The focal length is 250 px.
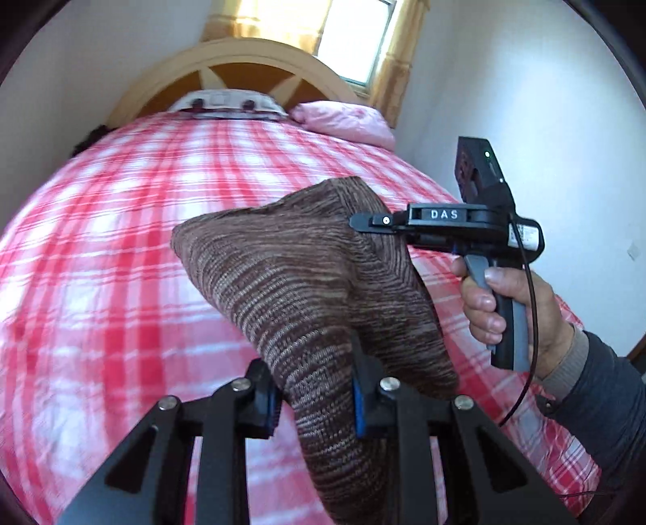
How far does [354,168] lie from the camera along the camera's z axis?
762mm

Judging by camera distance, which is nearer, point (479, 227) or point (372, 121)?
point (479, 227)

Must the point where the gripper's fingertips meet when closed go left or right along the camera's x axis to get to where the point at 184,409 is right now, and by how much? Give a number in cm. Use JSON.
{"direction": "left", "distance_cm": 4.3}

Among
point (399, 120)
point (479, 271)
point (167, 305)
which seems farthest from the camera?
point (399, 120)

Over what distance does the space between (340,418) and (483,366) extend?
281 mm

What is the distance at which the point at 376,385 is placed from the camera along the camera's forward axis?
77 millimetres

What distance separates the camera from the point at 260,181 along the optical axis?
517 millimetres

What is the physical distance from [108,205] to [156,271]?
24.8cm

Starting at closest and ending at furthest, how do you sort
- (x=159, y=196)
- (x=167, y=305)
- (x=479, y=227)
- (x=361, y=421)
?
1. (x=361, y=421)
2. (x=479, y=227)
3. (x=167, y=305)
4. (x=159, y=196)

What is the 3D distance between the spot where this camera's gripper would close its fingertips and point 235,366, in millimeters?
116

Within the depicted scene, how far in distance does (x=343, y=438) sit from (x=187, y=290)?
0.798ft

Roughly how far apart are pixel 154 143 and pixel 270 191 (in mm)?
570

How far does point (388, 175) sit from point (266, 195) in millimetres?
546

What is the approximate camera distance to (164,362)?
0.187 meters

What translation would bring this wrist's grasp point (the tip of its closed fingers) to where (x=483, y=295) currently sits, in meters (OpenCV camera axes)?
(0.128, -0.019, 0.026)

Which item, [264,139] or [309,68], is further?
[309,68]

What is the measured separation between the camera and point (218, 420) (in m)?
0.057

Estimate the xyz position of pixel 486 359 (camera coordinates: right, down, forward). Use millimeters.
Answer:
(230, 114, 261)

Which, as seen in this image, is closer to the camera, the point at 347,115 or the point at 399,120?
the point at 347,115

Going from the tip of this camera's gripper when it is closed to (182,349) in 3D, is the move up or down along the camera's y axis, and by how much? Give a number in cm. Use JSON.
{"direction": "down", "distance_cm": 3.5}

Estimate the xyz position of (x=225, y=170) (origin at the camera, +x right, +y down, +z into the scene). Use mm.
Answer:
(-217, -253, 530)

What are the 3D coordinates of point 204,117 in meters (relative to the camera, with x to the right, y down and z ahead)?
(-0.579, -0.816, 0.996)

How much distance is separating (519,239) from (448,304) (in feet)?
0.734

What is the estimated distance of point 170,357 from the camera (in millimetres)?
192

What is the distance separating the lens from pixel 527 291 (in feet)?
0.441

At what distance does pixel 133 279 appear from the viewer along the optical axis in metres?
0.245

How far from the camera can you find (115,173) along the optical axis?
1.435ft
